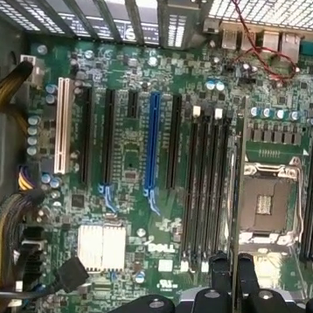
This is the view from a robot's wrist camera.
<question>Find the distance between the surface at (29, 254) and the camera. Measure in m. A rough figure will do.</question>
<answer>0.33m</answer>
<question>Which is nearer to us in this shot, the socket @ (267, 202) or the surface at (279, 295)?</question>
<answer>the surface at (279, 295)</answer>
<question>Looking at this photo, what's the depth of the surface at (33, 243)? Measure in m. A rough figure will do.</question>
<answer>0.33m</answer>
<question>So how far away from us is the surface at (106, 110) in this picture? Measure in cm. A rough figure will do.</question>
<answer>32cm</answer>
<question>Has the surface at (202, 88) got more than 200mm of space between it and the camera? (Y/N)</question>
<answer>Y</answer>
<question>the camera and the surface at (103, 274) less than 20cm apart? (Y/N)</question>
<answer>N</answer>
